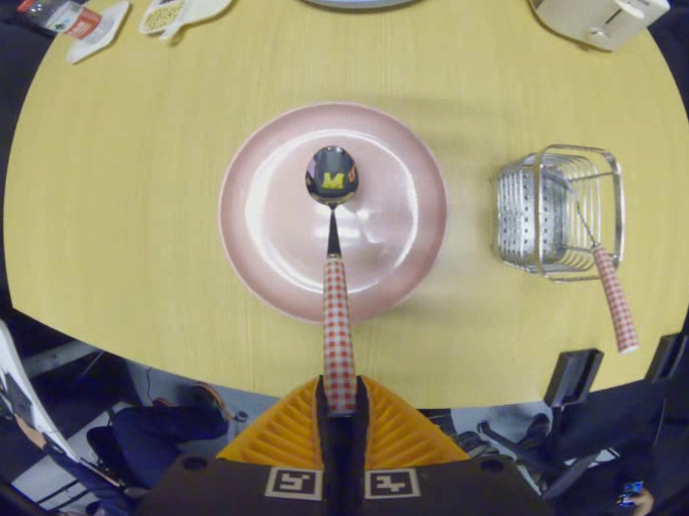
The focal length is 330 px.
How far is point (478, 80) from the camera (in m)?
0.270
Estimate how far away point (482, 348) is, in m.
0.290
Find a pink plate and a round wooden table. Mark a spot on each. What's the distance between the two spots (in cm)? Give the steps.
Pink plate: at (264, 266), depth ~ 29.3 cm
Round wooden table: at (133, 176), depth ~ 30.8 cm
Difference in the image plane ~ 20.8 cm
Depth difference = 30.8 - 29.3 = 1.5 cm
Straight-line distance = sqrt(difference in the image plane**2 + depth difference**2) = sqrt(20.8**2 + 1.5**2) = 20.9 cm
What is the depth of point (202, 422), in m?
1.068
